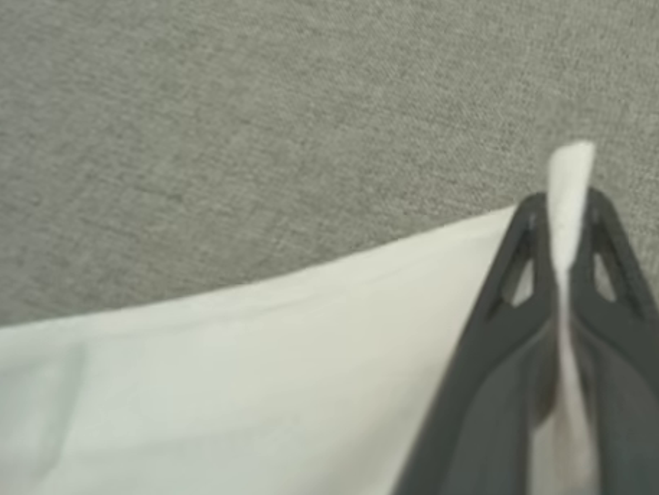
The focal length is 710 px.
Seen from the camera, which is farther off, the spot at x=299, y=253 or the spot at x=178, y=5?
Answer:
The spot at x=178, y=5.
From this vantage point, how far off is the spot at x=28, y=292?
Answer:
16.2 cm.
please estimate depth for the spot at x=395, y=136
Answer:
16.8 cm.
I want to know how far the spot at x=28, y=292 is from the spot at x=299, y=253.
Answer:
5.2 cm.
